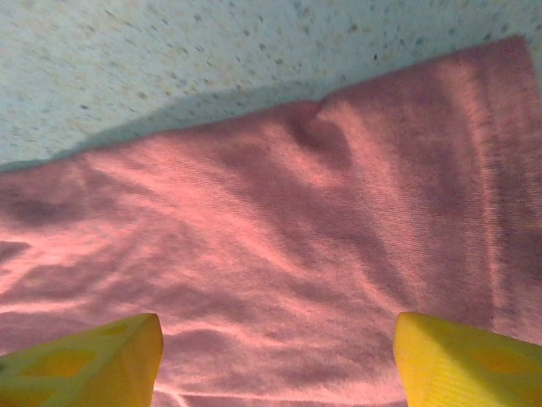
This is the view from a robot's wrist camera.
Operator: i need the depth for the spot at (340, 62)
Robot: About 14 centimetres.
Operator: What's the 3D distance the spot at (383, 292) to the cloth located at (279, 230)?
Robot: Looks like 5 centimetres.
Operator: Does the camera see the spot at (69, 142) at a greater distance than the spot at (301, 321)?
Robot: yes
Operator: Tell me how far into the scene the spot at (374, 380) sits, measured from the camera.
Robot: 15 centimetres or so.
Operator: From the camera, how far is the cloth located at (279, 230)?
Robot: About 15 centimetres from the camera.
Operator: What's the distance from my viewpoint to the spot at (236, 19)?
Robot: 15 centimetres or so.
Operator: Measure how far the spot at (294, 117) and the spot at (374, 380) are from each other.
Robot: 12 centimetres or so.
